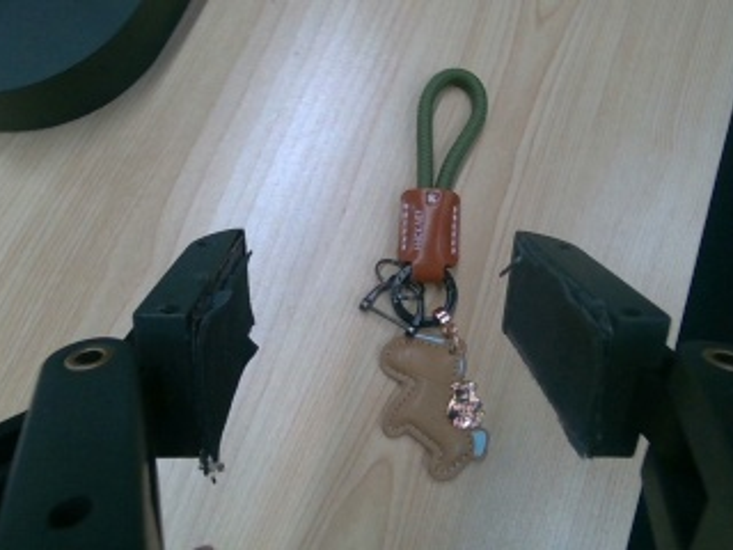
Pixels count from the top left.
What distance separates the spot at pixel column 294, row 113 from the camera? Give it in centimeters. 23.3cm
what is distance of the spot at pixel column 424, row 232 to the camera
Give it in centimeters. 21.3cm
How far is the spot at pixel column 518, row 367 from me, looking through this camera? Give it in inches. 8.3in
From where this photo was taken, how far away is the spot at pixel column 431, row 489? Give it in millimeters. 199mm
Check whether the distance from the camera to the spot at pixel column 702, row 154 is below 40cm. Yes
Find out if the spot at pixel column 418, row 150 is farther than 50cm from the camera No
